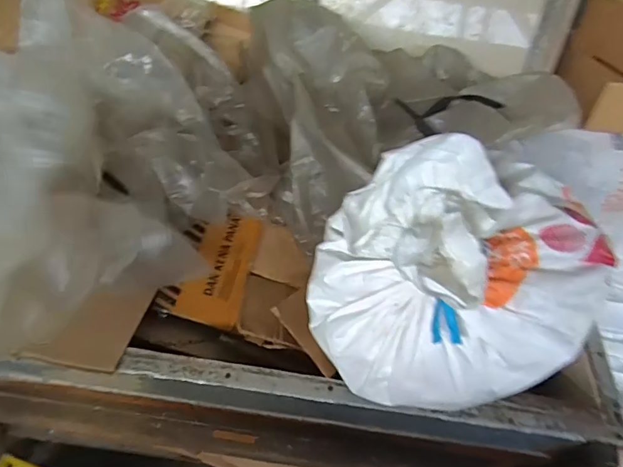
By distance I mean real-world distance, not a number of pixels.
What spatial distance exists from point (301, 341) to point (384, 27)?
0.695 meters

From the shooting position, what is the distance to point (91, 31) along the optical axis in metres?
0.709

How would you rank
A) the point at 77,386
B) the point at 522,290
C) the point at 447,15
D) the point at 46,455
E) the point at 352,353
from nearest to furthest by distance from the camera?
1. the point at 522,290
2. the point at 352,353
3. the point at 77,386
4. the point at 447,15
5. the point at 46,455

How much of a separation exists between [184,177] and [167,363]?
0.874ft

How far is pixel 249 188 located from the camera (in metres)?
0.683

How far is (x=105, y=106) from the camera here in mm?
667

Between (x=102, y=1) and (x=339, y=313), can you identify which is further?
(x=102, y=1)

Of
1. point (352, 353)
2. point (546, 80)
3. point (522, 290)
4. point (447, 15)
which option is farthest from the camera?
point (447, 15)

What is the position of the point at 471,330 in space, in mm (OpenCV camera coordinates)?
(158, 96, 467)

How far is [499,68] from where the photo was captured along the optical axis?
1013 mm

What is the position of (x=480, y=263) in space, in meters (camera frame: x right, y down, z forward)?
(0.132, 0.024, 0.368)

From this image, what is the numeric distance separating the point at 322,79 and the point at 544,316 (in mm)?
550

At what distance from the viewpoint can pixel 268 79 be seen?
87.4cm

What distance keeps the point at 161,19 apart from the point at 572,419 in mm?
868

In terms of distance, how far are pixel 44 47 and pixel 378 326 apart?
2.119 ft

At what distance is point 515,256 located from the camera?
1.513ft

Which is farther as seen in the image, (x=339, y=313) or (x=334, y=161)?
(x=334, y=161)

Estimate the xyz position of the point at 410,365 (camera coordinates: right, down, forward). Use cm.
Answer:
(10.3, 13.8, 48.8)

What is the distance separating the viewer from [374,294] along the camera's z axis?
512mm

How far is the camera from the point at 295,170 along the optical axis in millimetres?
721

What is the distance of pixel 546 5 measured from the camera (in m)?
0.991

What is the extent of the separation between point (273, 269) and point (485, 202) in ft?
1.315

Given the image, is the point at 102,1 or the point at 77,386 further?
the point at 102,1
